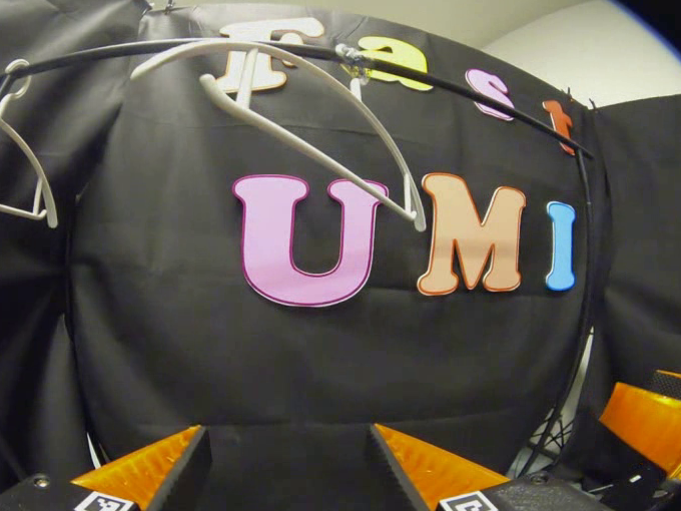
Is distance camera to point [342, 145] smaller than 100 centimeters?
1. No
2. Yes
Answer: 2.
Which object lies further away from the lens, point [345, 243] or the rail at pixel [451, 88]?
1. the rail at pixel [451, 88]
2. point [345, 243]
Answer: 2.
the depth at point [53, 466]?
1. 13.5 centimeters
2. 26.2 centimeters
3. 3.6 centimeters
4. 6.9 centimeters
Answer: 2.
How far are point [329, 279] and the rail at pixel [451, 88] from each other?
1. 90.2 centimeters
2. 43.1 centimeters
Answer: 2.
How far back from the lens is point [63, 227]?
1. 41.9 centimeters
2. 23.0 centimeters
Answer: 1.
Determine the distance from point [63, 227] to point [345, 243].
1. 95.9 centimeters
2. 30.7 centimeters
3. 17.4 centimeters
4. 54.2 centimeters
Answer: 4.
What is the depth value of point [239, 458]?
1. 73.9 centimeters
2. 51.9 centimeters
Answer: 2.
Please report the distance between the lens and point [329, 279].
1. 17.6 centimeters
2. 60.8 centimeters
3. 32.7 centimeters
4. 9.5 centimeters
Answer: 2.
